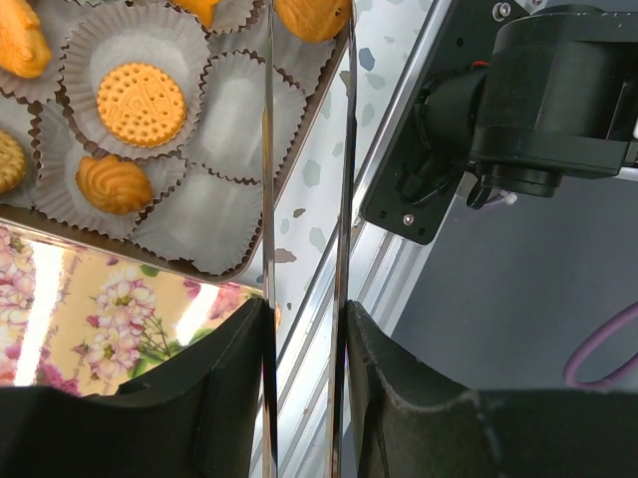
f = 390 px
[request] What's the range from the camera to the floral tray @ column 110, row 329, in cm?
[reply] 26.2 cm
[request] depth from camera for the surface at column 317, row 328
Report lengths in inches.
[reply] 12.7 in
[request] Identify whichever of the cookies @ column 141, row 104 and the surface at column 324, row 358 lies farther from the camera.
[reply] the surface at column 324, row 358
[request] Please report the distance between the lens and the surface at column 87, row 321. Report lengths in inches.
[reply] 10.1 in
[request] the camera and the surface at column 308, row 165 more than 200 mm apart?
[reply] yes
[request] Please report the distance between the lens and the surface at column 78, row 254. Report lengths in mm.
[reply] 246 mm
